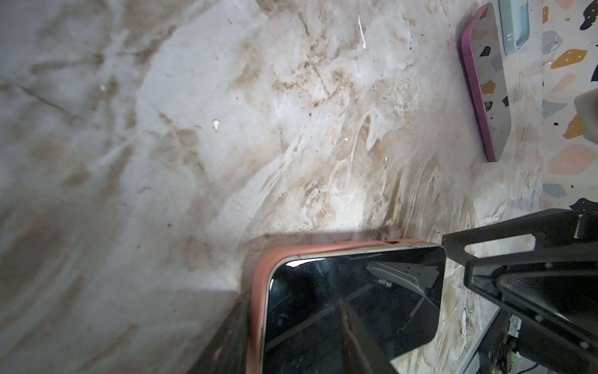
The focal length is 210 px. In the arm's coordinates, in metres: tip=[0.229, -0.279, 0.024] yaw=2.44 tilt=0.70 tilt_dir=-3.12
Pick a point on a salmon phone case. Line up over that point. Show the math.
Salmon phone case: pixel (255, 290)
Where the gripper would land: (289, 315)
Gap right in the picture ≈ -0.014 m
Gap up in the picture ≈ 0.012 m
Picture right, in the arm's axes = (cos(yaw), sin(yaw)) = (cos(2.44), sin(2.44)) = (-0.764, 0.645)
Picture up, in the arm's axes = (-sin(yaw), cos(yaw)) = (-0.645, -0.764)
Move = gap right · picture right + gap up · picture up = -0.014 · (-0.764, 0.645) + 0.012 · (-0.645, -0.764) = (0.003, -0.018) m
New position = tip + move = (0.229, -0.279) + (0.003, -0.018) = (0.232, -0.297) m
Distance to move = √(0.003² + (-0.018)²) = 0.018 m
Lined up before the move (within 0.02 m)? 0.018 < 0.02, so yes
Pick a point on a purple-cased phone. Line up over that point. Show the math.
Purple-cased phone: pixel (486, 81)
Where the gripper would land: (289, 315)
Gap right in the picture ≈ 0.230 m
Gap up in the picture ≈ 0.158 m
Picture right, in the arm's axes = (cos(yaw), sin(yaw)) = (cos(2.44), sin(2.44)) = (-0.764, 0.645)
Picture up, in the arm's axes = (-sin(yaw), cos(yaw)) = (-0.645, -0.764)
Move = gap right · picture right + gap up · picture up = 0.230 · (-0.764, 0.645) + 0.158 · (-0.645, -0.764) = (-0.278, 0.028) m
New position = tip + move = (0.229, -0.279) + (-0.278, 0.028) = (-0.049, -0.251) m
Distance to move = √((-0.278)² + 0.028²) = 0.279 m
Lined up before the move (within 0.02 m)? 0.279 ≥ 0.02, so no
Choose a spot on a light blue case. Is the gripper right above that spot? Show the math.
Light blue case: pixel (514, 23)
Where the gripper would land: (289, 315)
Gap right in the picture ≈ 0.311 m
Gap up in the picture ≈ 0.243 m
Picture right, in the arm's axes = (cos(yaw), sin(yaw)) = (cos(2.44), sin(2.44)) = (-0.764, 0.645)
Picture up, in the arm's axes = (-sin(yaw), cos(yaw)) = (-0.645, -0.764)
Move = gap right · picture right + gap up · picture up = 0.311 · (-0.764, 0.645) + 0.243 · (-0.645, -0.764) = (-0.394, 0.015) m
New position = tip + move = (0.229, -0.279) + (-0.394, 0.015) = (-0.165, -0.264) m
Distance to move = √((-0.394)² + 0.015²) = 0.394 m
Lined up (within 0.02 m)? 0.394 ≥ 0.02, so no
